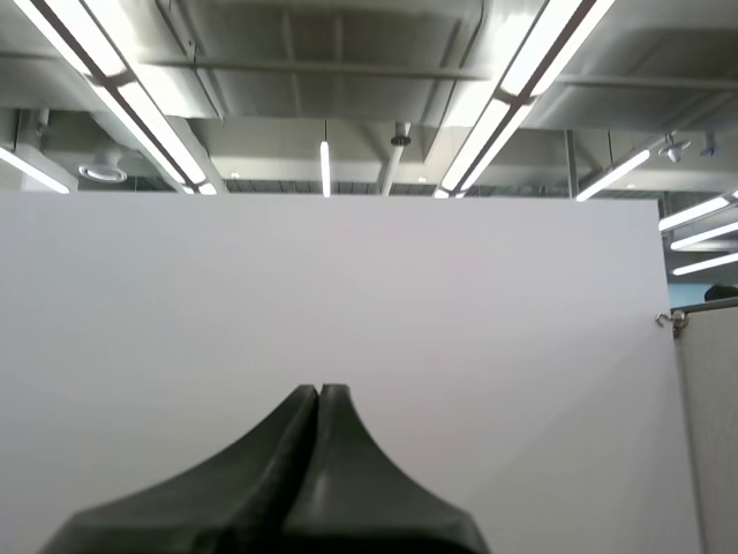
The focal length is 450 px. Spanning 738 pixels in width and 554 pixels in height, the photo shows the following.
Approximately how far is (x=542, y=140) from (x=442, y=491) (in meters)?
2.268

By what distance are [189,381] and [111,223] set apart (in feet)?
0.771

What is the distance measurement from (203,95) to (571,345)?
84.99 inches

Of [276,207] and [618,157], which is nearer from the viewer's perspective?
[276,207]

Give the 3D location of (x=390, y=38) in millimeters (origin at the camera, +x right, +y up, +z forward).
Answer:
(77, 1014, 1853)

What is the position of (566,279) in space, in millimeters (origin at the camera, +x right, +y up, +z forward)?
(262, 2, 598)

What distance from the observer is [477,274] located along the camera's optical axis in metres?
0.590

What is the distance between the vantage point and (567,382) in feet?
1.846

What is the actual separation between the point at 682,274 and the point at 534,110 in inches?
88.69

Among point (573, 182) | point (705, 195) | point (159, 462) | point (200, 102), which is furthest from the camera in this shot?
point (705, 195)

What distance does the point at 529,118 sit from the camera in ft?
6.991

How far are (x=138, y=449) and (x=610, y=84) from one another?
2221 millimetres

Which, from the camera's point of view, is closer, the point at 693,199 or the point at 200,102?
the point at 200,102

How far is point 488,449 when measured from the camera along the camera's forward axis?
53.5 cm

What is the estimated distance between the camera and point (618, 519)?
1.726ft

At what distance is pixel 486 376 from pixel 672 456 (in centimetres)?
25.2

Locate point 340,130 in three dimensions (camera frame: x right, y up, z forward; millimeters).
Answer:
(-176, 850, 2521)

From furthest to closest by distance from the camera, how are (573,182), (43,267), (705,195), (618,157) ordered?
(705,195) > (573,182) > (618,157) > (43,267)

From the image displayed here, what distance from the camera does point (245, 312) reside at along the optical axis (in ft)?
1.827

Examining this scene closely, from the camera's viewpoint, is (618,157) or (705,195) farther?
(705,195)

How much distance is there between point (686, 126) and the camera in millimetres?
2238

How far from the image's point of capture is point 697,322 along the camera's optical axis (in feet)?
1.811

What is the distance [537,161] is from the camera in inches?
96.92
